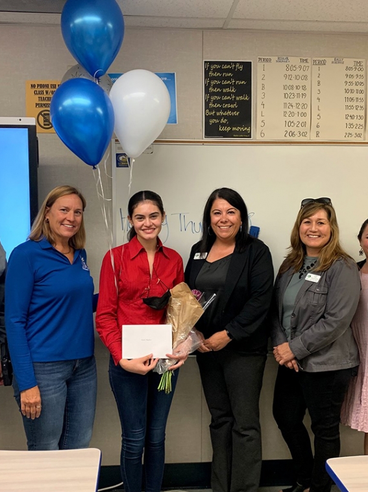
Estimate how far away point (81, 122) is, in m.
1.877
